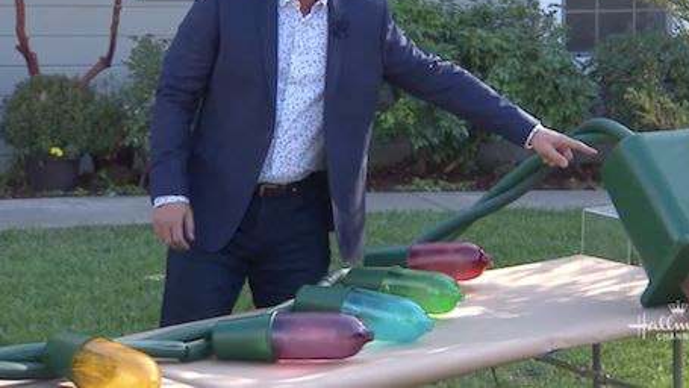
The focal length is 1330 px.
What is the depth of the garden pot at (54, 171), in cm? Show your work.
Opposite edges: (24, 170), (79, 169)
Actual span ~ 36.6 cm
Apparent span = sqrt((79 - 24)**2 + (170 - 169)**2) = 55 px
Depth = focal length * actual span / apparent span = 1330 * 36.6 / 55 = 885.1 cm
